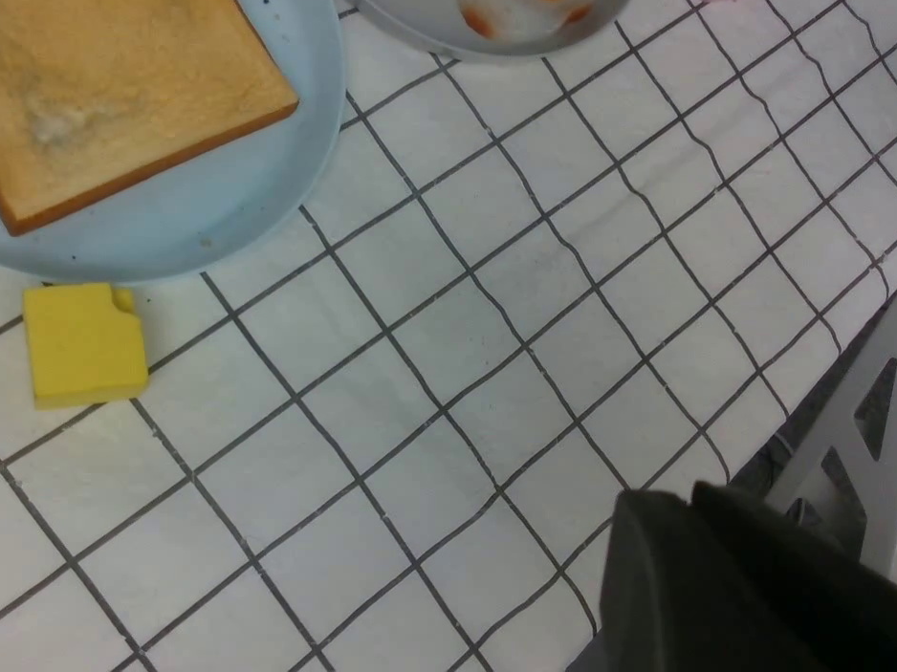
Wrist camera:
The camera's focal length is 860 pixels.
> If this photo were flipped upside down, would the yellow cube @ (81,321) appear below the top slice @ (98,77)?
no
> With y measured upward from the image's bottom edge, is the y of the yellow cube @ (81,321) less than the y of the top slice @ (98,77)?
yes
